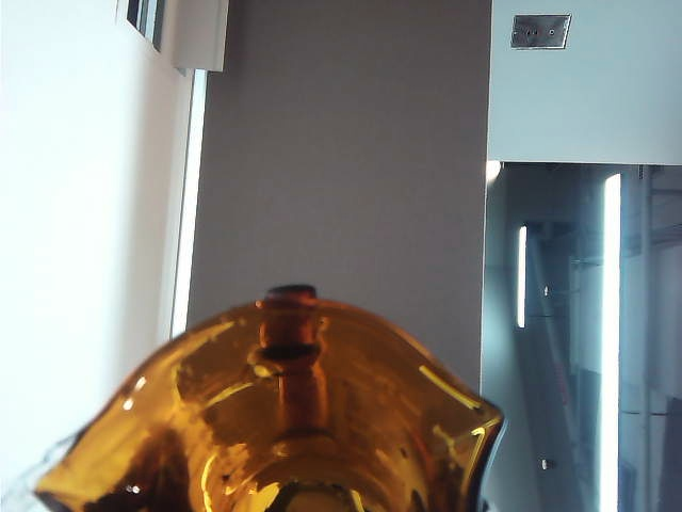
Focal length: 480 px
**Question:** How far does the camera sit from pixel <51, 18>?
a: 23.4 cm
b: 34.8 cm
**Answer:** b

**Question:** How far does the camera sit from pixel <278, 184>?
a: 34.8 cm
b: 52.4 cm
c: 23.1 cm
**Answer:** b

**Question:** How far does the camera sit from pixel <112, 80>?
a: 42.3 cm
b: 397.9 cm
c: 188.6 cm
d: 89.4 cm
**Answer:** a

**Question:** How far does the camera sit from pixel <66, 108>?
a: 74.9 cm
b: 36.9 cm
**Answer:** b

